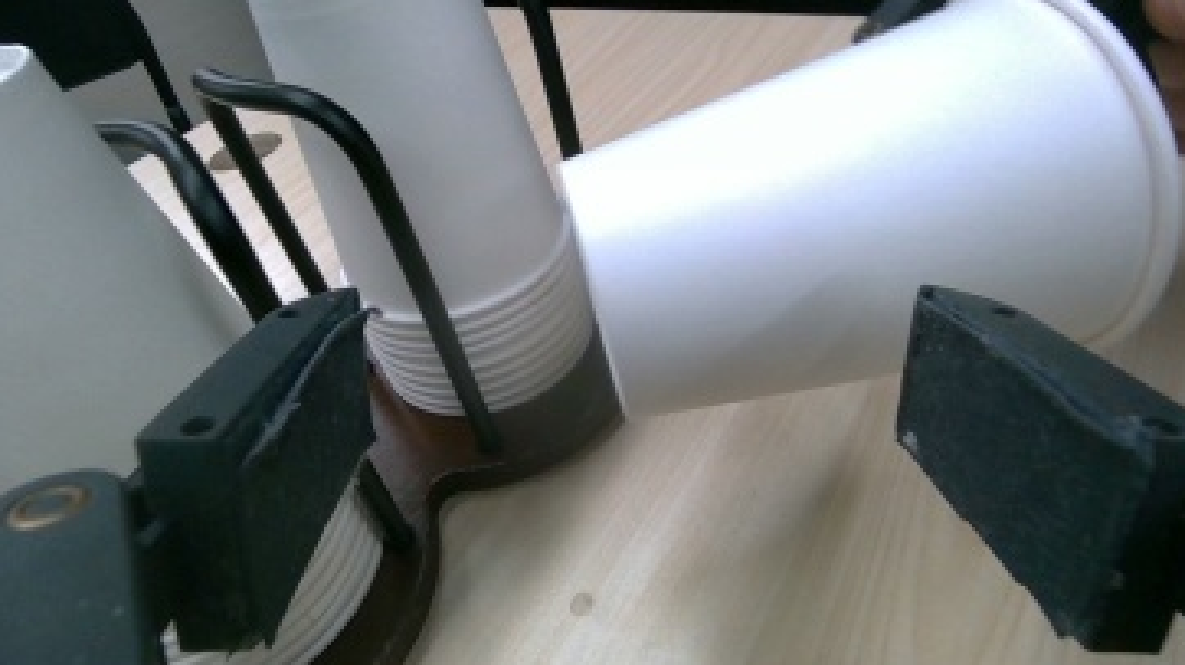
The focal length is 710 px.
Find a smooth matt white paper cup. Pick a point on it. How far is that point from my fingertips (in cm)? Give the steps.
Where the fingertips would meet: at (628, 322), depth ≈ 11.2 cm
Smooth matt white paper cup: at (954, 158), depth ≈ 11.2 cm
Forward = object depth - fingertip depth = 11.2 - 11.2 = 0.0 cm
Right of the fingertips ≈ 5.2 cm
Down from the fingertips ≈ -2.6 cm
Total distance = sqrt(forward^2 + right^2 + down^2) = sqrt(0.0^2 + 5.2^2 + (-2.6)^2) = 5.8 cm
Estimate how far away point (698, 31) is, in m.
0.469
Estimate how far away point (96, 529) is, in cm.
5.8
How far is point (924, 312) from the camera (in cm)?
8.9
